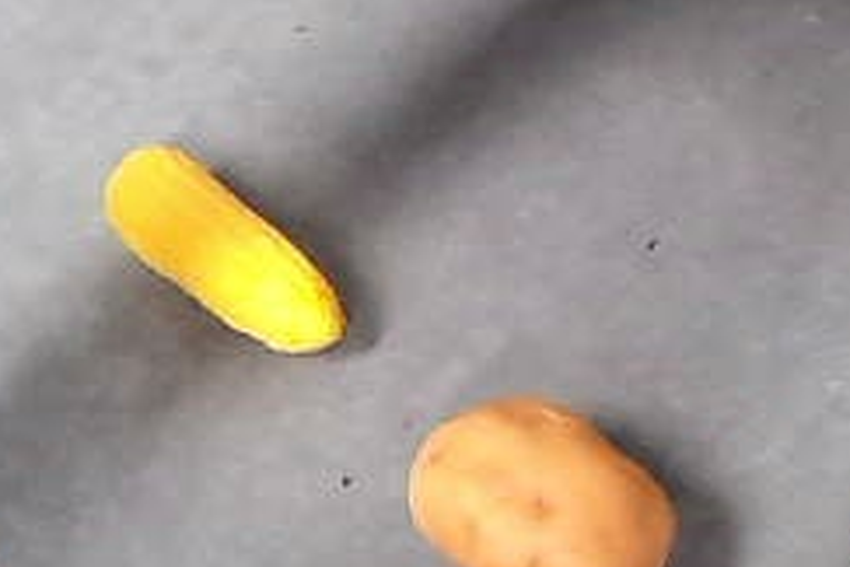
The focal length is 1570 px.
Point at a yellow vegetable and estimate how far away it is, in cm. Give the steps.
Position in the image: (173, 211)
Edge pixels: (193, 294), (261, 214)
Span in pixels = sqrt((261 - 193)**2 + (294 - 214)**2) = 105 px
Real span ~ 4.0 cm
Distance = focal length * real span / span in pixels = 1570 * 4.0 / 105 = 59.8 cm
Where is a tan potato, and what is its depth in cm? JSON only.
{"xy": [540, 509], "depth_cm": 46.9}
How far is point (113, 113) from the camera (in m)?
0.711
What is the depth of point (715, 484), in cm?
51.4
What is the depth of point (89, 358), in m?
0.636
